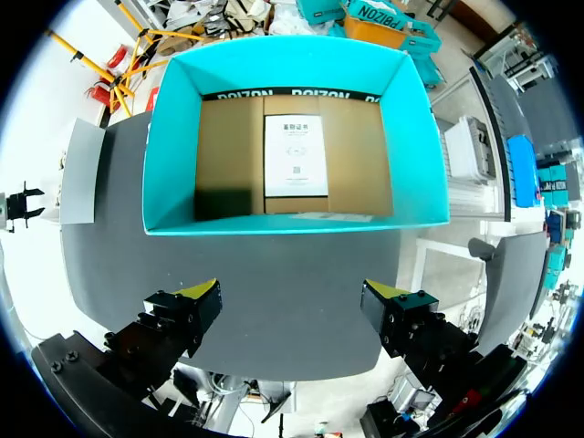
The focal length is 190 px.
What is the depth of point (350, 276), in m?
0.352
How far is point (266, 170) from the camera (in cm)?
34.6
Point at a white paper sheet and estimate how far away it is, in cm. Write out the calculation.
Location: (294, 155)
Endpoints: (264, 157), (324, 155)
Span in the image = sqrt((324 - 264)^2 + (157 - 155)^2) = 60 px
Actual span: about 11.1 cm
Distance = focal length * actual span / span in the image = 190 * 11.1 / 60 = 35.1 cm
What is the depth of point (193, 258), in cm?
34.8
